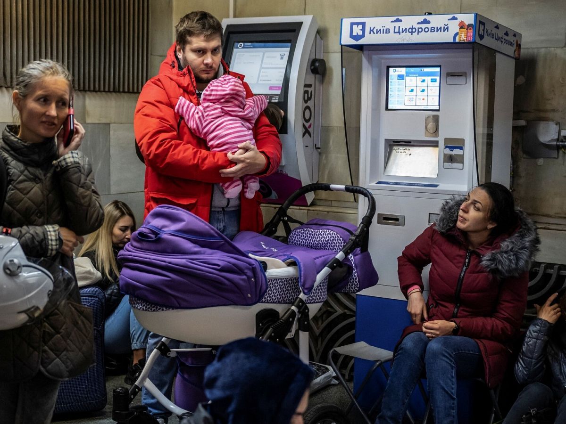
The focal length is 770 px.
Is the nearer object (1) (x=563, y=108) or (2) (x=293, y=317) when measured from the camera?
(2) (x=293, y=317)

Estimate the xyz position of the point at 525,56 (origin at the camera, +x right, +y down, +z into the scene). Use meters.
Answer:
(1.28, -0.83, 4.17)

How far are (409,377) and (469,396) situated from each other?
396 millimetres

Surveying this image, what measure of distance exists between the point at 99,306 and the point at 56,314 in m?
1.63

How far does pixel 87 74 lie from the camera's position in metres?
4.78

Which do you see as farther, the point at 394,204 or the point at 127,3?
the point at 127,3

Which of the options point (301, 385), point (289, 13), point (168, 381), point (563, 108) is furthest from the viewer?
point (289, 13)

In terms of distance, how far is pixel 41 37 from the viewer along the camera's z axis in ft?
14.6

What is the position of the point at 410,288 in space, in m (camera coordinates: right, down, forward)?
(0.59, 0.35, 3.61)

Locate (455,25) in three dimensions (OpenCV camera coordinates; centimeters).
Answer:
(77, -83, 349)

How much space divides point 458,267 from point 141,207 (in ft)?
8.38

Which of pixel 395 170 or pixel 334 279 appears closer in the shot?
pixel 334 279

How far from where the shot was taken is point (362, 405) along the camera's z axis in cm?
395

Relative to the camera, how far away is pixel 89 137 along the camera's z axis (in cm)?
486

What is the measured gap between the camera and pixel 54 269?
2296 millimetres

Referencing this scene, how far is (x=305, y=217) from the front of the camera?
15.8 feet

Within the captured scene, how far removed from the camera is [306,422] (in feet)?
9.91

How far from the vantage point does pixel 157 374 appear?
341 centimetres

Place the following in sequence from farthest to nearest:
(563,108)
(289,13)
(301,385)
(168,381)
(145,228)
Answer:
(289,13) > (563,108) > (168,381) > (145,228) > (301,385)

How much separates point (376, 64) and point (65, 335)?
223 cm

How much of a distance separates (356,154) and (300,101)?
548 millimetres

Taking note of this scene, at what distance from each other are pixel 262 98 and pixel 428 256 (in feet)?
3.51

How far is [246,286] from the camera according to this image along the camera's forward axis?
2.83 meters
